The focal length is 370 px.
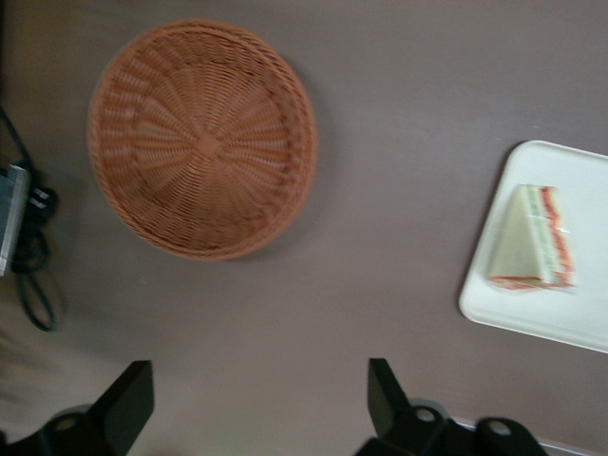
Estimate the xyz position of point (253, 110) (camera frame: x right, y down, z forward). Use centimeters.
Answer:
(-7.1, -16.3, 49.0)

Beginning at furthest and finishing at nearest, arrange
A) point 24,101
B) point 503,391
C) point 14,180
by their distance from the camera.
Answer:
point 503,391 → point 24,101 → point 14,180

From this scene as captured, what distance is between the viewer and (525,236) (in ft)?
1.509

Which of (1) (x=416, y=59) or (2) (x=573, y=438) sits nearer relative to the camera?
(1) (x=416, y=59)

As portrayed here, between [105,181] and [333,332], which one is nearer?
[105,181]

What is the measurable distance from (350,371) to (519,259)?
0.965ft

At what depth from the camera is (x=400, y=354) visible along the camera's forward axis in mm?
564

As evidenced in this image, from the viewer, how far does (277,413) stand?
60.0 cm

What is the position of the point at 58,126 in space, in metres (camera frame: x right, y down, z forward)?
(-0.355, -0.152, 0.523)

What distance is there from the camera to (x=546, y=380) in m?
0.557

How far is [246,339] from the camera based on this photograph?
57.6cm

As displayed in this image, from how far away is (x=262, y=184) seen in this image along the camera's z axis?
50.8cm

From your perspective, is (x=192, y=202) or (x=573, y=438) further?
(x=573, y=438)

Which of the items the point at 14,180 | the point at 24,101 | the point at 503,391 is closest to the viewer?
the point at 14,180

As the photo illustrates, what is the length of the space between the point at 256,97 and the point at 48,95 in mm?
297

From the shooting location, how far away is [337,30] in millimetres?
474

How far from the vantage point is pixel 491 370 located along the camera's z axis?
1.835 ft

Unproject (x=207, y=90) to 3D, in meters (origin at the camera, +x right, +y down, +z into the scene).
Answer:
(-0.132, -0.189, 0.489)

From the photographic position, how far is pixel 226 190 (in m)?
0.515

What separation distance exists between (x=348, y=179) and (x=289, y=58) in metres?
0.177

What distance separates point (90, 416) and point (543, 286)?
467 mm

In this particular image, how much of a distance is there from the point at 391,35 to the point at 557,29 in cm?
20.3

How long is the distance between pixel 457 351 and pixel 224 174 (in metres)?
0.434
